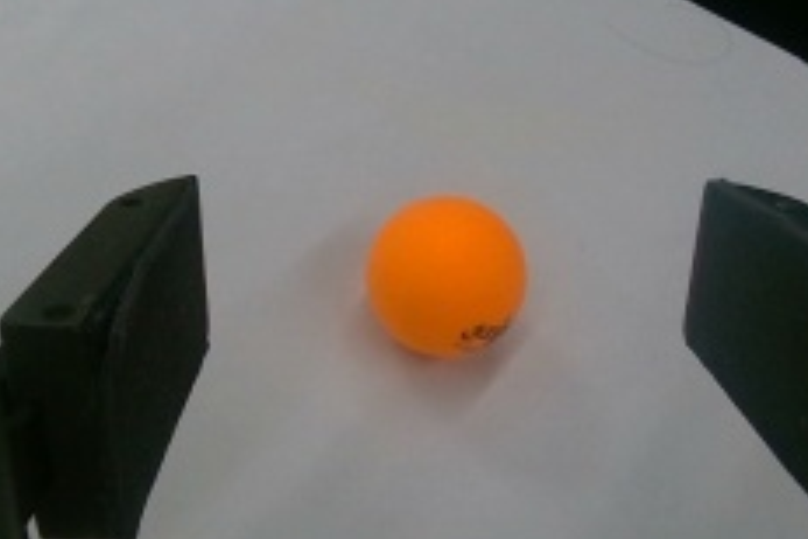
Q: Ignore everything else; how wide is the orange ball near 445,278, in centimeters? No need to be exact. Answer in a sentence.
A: The span of the orange ball near 445,278 from edge to edge is 4 cm.
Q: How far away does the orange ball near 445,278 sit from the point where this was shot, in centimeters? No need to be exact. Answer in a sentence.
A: The orange ball near 445,278 sits 18 cm from the camera.
